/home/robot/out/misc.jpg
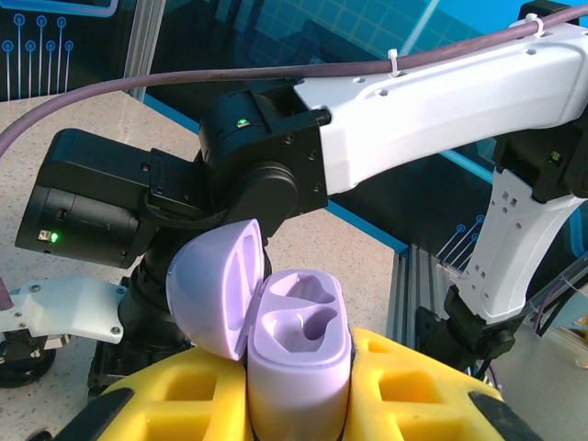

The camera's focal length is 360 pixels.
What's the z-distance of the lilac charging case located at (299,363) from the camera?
63 millimetres.
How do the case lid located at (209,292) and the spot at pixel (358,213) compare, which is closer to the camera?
The case lid located at (209,292).
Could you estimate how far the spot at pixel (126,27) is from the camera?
729 millimetres.
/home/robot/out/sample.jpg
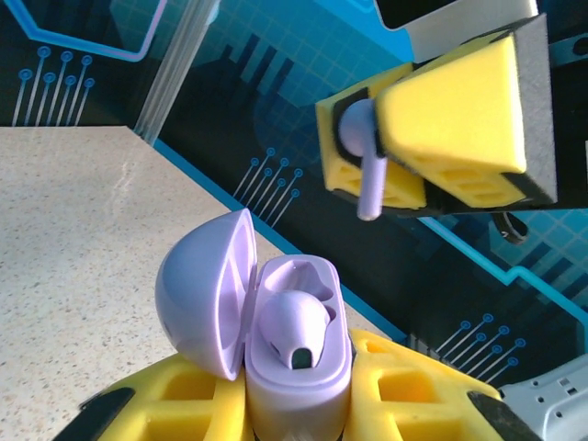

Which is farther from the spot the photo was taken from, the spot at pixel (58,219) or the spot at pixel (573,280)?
The spot at pixel (573,280).
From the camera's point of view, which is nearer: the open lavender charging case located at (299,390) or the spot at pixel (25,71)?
The open lavender charging case located at (299,390).
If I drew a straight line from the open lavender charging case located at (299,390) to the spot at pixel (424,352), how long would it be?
735 millimetres.
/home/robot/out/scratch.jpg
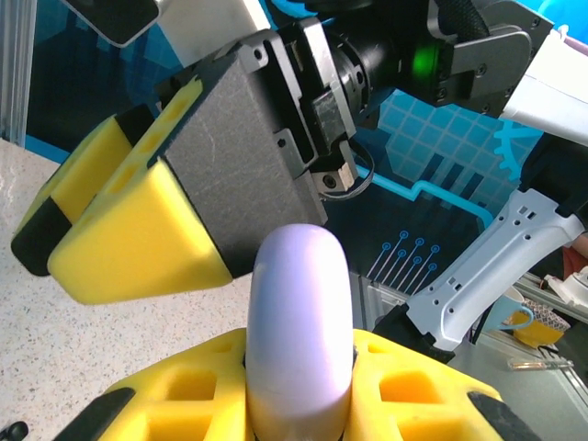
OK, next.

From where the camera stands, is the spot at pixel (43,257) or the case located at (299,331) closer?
The case located at (299,331).
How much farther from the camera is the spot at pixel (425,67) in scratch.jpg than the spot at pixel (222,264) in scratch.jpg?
102 millimetres.
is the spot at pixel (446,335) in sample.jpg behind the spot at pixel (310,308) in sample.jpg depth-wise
Yes.
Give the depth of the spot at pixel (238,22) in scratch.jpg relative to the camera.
128 millimetres.
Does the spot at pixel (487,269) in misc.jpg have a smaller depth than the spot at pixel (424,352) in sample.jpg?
Yes.
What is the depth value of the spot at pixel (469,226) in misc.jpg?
746 millimetres.
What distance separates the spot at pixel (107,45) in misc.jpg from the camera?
706 millimetres.
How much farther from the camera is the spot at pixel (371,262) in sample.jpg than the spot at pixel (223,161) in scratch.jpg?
641 millimetres.
